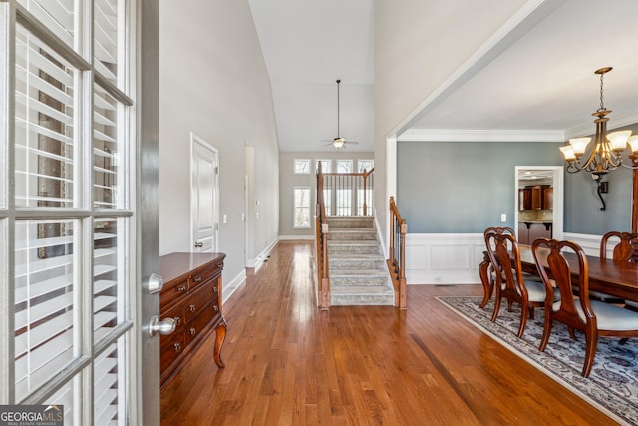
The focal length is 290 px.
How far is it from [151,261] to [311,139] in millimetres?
10945

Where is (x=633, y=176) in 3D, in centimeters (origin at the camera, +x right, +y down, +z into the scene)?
(458, -54, 422)

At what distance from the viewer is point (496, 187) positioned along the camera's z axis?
17.1 ft

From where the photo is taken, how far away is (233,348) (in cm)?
279

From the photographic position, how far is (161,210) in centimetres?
252

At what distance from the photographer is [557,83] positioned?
132 inches

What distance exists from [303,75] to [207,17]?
17.2 feet

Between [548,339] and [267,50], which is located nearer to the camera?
[548,339]

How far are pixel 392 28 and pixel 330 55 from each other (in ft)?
11.7

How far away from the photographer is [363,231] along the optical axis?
5.17 meters

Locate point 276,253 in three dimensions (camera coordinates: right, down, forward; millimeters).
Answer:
(-1258, 1213, 8617)

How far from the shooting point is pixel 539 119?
15.1 ft

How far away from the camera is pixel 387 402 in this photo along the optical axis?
2025 mm

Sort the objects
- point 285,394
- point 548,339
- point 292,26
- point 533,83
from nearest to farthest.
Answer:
point 285,394 → point 548,339 → point 533,83 → point 292,26

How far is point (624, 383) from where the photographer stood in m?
2.20

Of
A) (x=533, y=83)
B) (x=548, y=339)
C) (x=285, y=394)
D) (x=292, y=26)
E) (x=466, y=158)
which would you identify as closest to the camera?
(x=285, y=394)

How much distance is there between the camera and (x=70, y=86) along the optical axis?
592 mm

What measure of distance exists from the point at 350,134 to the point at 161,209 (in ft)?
30.8

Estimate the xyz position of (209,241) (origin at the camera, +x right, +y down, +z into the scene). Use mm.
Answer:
(-1405, 372, 3736)

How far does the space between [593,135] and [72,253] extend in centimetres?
670

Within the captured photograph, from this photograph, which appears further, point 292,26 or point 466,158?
point 292,26

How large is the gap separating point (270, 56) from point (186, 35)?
5332mm
